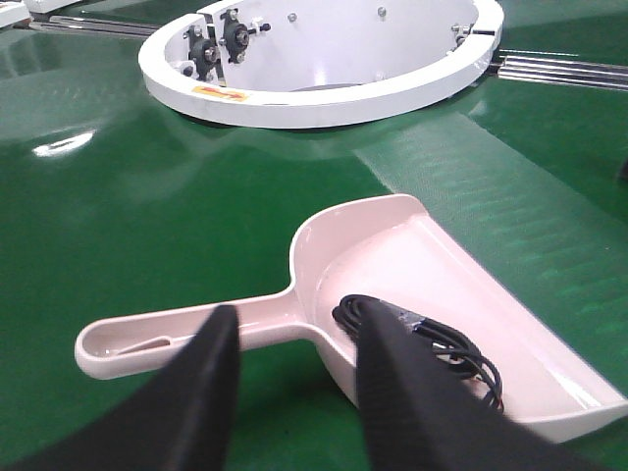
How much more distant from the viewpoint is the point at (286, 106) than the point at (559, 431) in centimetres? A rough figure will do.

32

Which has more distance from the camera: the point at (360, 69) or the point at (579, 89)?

point at (360, 69)

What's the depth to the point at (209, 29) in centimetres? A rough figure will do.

96

